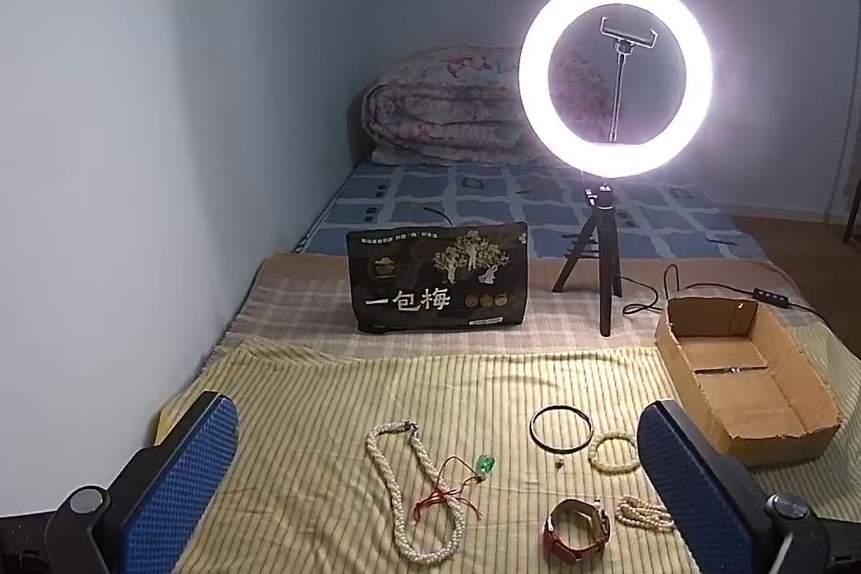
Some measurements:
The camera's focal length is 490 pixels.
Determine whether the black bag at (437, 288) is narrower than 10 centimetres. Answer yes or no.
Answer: No
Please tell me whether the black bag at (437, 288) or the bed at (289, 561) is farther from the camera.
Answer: The black bag
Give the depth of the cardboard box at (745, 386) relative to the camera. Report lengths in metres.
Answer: 0.516 metres
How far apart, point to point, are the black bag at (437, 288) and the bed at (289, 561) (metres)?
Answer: 0.392 metres
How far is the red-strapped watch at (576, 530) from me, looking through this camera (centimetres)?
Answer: 38.2 centimetres
